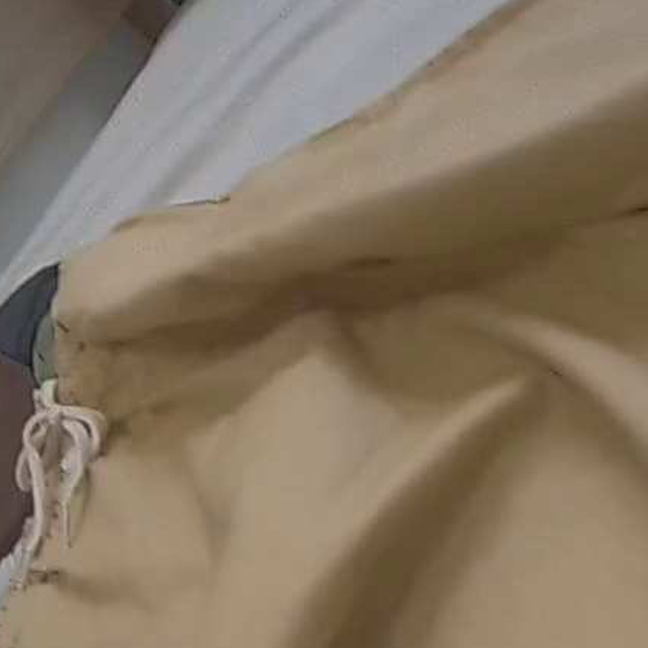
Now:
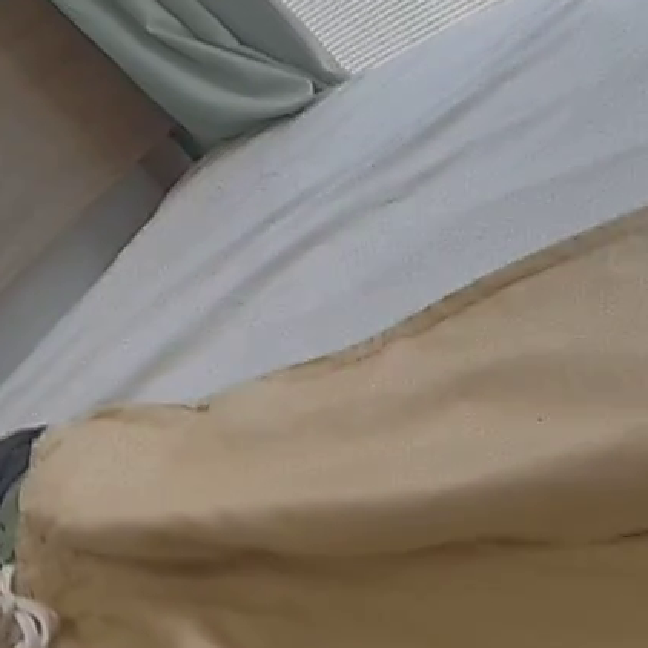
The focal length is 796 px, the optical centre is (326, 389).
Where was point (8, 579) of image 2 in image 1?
[50, 393]
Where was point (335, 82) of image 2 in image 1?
out of view
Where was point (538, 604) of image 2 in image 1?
[611, 249]
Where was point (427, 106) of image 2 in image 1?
out of view
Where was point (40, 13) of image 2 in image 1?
out of view
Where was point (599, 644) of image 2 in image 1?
out of view
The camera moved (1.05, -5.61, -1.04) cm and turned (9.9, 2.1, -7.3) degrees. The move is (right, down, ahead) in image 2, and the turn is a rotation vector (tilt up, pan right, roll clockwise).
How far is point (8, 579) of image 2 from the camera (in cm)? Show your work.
Same point in image 1: (50, 393)
Lens distortion: too large to triangulate
Depth by eye ≈ 44.0 cm
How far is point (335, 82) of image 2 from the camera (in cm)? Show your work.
Same point in image 1: out of view, so can't triangulate
Depth by eye ≈ 128.5 cm
